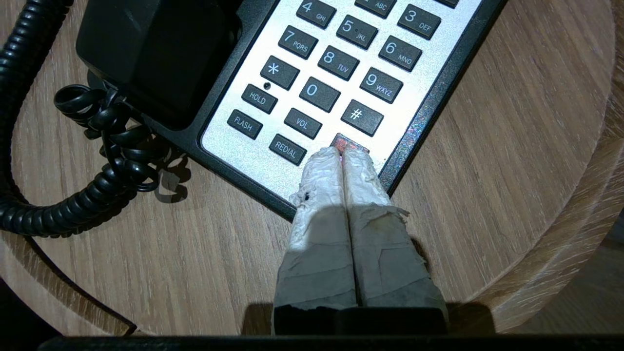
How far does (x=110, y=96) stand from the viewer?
0.126 m

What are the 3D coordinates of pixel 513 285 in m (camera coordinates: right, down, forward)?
(0.089, 0.048, 0.138)

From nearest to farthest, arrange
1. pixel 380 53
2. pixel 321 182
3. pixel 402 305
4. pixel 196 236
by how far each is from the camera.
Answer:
pixel 402 305
pixel 321 182
pixel 380 53
pixel 196 236

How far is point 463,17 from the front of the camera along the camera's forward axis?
0.407 feet

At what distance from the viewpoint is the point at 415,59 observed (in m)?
0.124

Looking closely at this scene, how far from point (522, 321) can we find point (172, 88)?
0.176m

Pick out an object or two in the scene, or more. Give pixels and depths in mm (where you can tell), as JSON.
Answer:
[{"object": "red key", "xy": [349, 144]}, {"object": "keys", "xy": [341, 64], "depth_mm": 129}]

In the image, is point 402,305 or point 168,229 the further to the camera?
point 168,229

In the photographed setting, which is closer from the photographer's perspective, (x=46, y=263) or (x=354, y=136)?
(x=354, y=136)

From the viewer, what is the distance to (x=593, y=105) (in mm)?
155

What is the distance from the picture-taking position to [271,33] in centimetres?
13.5

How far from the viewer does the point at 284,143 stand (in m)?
0.130

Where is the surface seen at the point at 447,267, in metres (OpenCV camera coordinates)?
(0.061, 0.041, 0.143)

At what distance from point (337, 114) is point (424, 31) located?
48 mm

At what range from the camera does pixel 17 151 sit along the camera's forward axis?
7.03 inches

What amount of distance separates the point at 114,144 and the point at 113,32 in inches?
1.97

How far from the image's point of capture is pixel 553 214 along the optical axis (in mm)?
146

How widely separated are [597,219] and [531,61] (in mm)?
84
